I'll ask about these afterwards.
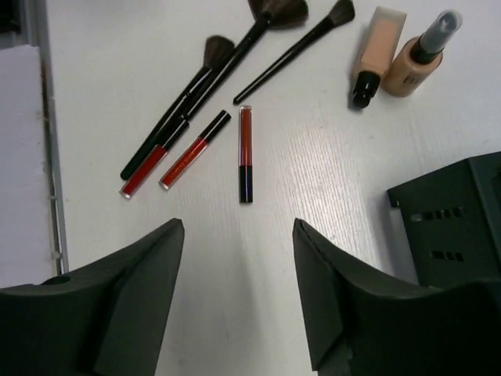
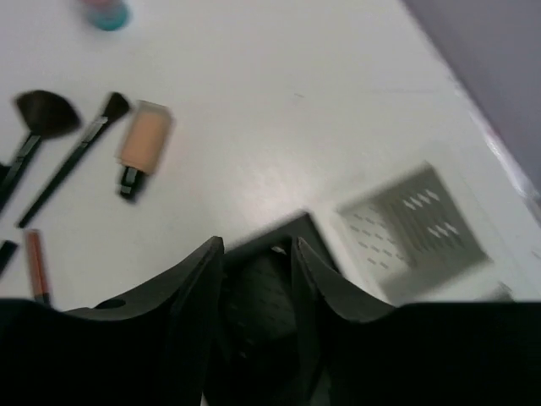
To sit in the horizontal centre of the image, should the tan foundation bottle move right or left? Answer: Right.
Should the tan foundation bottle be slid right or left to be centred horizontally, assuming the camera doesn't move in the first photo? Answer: Left.
